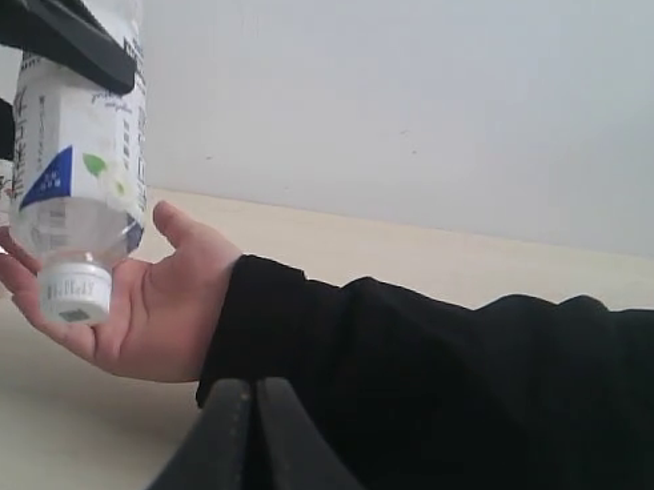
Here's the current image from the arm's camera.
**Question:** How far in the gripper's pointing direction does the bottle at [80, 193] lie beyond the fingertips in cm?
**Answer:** 12.7 cm more.

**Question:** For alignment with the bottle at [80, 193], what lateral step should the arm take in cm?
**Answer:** 6.0 cm left, approximately.

